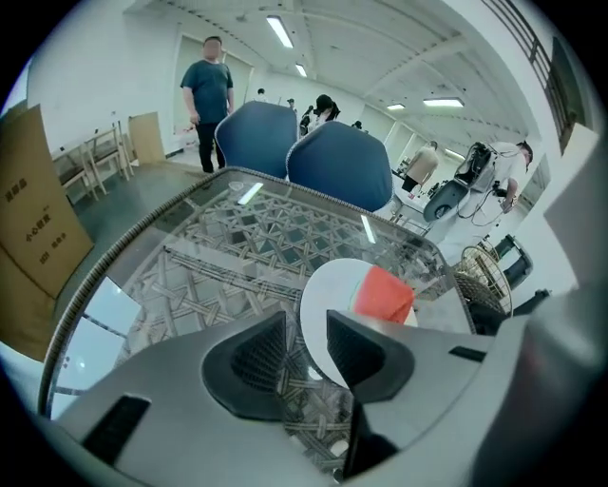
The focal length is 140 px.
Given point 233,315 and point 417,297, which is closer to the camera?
point 233,315

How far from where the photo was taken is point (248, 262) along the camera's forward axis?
167mm

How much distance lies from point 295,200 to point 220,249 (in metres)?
0.177

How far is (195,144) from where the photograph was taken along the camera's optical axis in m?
2.479

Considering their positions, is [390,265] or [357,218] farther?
[357,218]

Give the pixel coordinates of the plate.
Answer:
[327,291]

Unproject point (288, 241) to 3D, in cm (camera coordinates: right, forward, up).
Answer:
(-2.4, 20.8, 0.1)

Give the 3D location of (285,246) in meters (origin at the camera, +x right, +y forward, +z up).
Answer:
(-0.027, 0.199, -0.007)

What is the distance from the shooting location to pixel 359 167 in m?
0.524

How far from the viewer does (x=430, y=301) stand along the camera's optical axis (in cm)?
19.3

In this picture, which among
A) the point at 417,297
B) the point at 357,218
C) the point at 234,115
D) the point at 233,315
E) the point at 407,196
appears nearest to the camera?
the point at 233,315

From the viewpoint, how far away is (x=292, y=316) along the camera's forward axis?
138mm

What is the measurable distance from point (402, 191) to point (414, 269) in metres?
1.589

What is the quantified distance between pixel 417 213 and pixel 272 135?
68.20 inches

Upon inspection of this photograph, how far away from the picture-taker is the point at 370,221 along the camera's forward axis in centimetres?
31.1

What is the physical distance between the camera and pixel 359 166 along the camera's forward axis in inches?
20.59

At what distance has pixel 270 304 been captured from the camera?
140 mm

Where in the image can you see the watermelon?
(384, 293)

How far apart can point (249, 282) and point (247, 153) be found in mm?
753
